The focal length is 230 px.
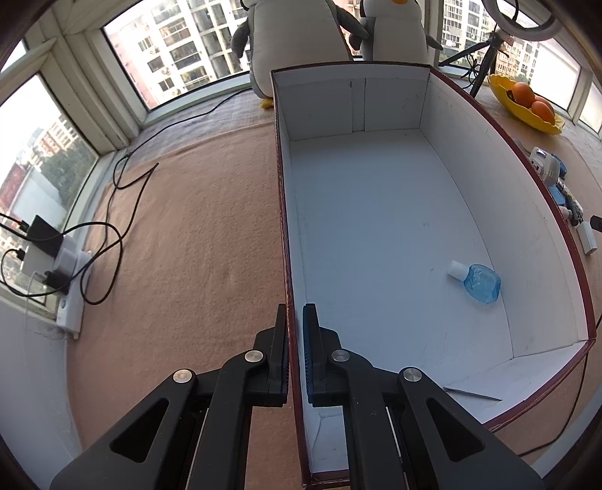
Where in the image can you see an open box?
(286,210)

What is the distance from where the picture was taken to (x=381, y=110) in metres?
0.236

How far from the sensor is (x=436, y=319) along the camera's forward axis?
15.7 cm

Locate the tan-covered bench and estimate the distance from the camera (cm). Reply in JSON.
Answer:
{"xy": [196, 234], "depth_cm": 23.3}

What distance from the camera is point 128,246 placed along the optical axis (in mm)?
246

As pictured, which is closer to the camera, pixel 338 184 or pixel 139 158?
pixel 338 184

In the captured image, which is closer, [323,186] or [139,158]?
[323,186]

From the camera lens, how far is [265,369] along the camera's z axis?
0.240 ft

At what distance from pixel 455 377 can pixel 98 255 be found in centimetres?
40.8

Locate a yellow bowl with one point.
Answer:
[527, 109]

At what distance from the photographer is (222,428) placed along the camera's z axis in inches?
1.78

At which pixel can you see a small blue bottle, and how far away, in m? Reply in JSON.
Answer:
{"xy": [478, 282], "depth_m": 0.151}

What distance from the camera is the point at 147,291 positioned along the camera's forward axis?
21.2cm

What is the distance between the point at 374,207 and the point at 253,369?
0.186 meters

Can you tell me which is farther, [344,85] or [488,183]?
[344,85]

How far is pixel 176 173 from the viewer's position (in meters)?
0.291

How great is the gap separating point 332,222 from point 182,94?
1.584ft

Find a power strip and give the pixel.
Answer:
(73, 307)

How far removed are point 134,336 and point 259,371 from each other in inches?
8.09

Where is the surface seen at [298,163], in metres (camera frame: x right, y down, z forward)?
(0.002, -0.100, 0.252)

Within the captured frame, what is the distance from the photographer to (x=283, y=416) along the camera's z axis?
14.5 cm

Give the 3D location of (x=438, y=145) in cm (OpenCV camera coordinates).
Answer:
(17.4, -12.9, 22.4)
